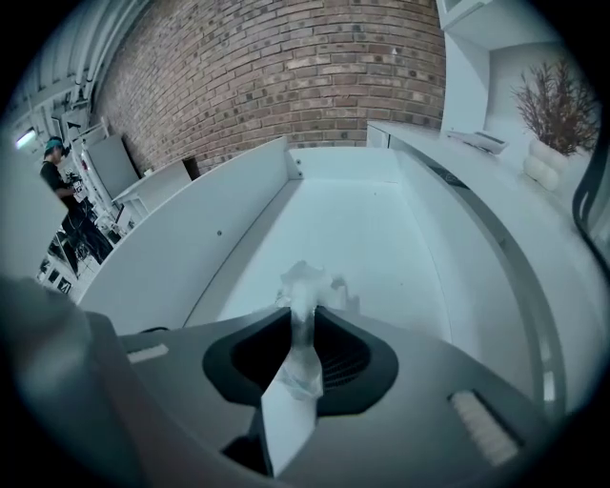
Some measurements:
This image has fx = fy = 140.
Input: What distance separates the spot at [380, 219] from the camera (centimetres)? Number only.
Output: 21.7
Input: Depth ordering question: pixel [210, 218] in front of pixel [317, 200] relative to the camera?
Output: yes
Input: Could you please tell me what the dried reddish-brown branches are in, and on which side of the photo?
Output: The dried branches are in a white, rounded vase on the right side of the photo.
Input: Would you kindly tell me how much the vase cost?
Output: I'm sorry, but I can't tell the price of the vase from a photo.
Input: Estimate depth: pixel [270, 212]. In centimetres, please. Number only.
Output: 27.7
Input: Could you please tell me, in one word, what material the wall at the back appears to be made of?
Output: Brick.
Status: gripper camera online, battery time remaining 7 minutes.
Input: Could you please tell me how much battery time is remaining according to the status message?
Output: The status message says that 7 minutes of battery time remain.
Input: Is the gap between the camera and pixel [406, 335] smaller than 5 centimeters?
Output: no
